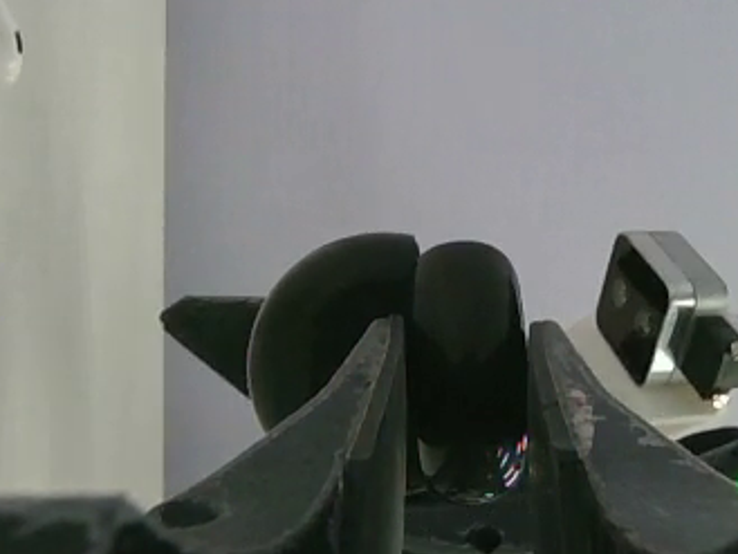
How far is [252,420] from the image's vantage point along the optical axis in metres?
0.807

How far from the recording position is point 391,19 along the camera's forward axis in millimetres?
738

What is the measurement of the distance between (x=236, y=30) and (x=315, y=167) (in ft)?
0.427

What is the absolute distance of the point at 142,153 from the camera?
0.604 m

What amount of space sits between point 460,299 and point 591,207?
2.205 feet

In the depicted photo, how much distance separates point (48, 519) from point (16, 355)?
0.347m

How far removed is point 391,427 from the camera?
11.3 cm

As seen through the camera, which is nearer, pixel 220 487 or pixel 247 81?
pixel 220 487

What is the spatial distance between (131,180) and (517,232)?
0.354 meters

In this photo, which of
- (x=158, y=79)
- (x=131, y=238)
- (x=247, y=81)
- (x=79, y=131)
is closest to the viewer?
(x=79, y=131)

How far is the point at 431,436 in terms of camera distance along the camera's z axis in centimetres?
14.1

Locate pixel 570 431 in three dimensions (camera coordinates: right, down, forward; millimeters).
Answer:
(22, 17, 96)

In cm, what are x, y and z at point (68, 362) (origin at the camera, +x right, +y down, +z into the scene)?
(-14.1, 4.0, 43.9)

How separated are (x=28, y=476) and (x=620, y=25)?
597 mm

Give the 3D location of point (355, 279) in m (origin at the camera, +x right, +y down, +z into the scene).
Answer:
(-0.002, 0.000, 0.157)

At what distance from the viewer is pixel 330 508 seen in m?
0.078

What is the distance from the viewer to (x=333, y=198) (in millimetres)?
769

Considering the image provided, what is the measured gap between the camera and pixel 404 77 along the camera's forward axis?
29.50 inches

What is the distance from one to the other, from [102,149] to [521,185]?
400mm

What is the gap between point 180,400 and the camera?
0.798 meters

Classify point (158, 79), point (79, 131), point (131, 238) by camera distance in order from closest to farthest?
point (79, 131), point (131, 238), point (158, 79)

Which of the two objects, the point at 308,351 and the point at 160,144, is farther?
the point at 160,144

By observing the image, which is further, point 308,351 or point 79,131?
point 79,131
